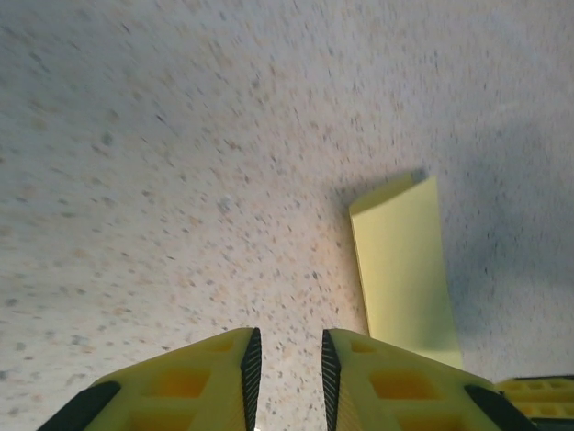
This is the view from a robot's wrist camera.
Question: How far is the surface at x=195, y=193 from the surface at x=102, y=237? (in centimeters)
Answer: 4.8 cm

Question: quick check: the surface at x=117, y=336 or the surface at x=375, y=184 closer to cam?
Answer: The surface at x=117, y=336

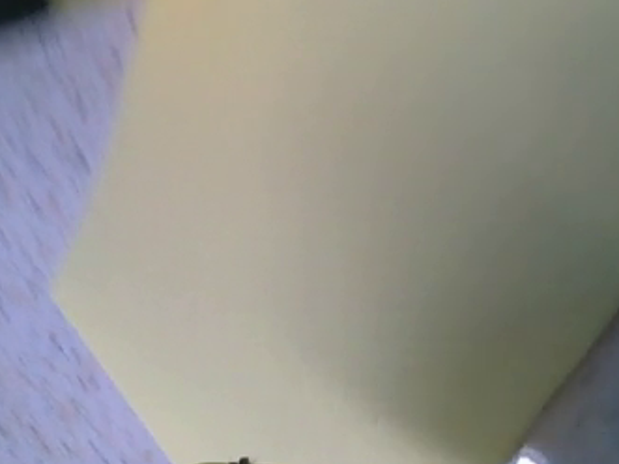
Question: How far is the surface at x=232, y=199 from the surface at x=386, y=358? (in centimeters)
Answer: 3.9 cm

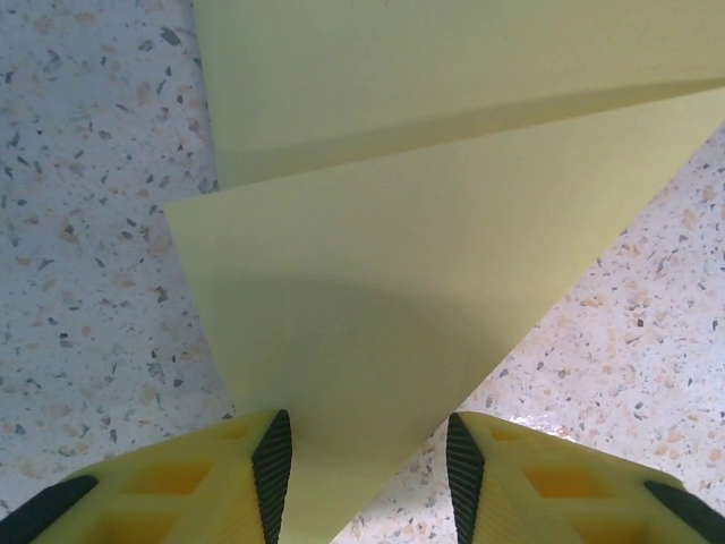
Question: How far is the surface at x=13, y=381 from the surface at x=356, y=147? (in centimeters)
Answer: 9.7 cm

